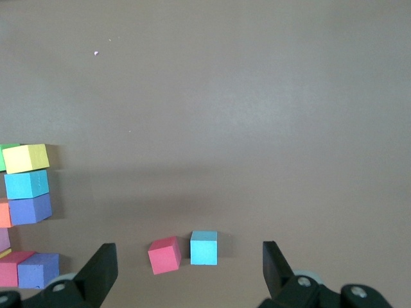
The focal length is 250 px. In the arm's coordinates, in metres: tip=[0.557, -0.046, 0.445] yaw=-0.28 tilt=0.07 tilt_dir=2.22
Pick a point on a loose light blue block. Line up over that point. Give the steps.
Loose light blue block: pixel (204, 247)
Where the gripper would land: (210, 165)
Error right in the image ≈ -0.016 m
Error up in the image ≈ -0.185 m
Image right, in the arm's axes = (cos(yaw), sin(yaw)) = (cos(-0.28), sin(-0.28)) = (0.961, -0.276)
Image up, in the arm's axes = (-sin(yaw), cos(yaw)) = (0.276, 0.961)
Move = error right × image right + error up × image up = -0.016 × (0.961, -0.276) + (-0.185) × (0.276, 0.961) = (-0.066, -0.173) m
Goal = tip + move = (0.557, -0.046) + (-0.066, -0.173) = (0.491, -0.219) m
Distance to move = √((-0.066)² + (-0.173)²) = 0.185 m
Lined up before the move (within 0.02 m)? 0.185 ≥ 0.02, so no
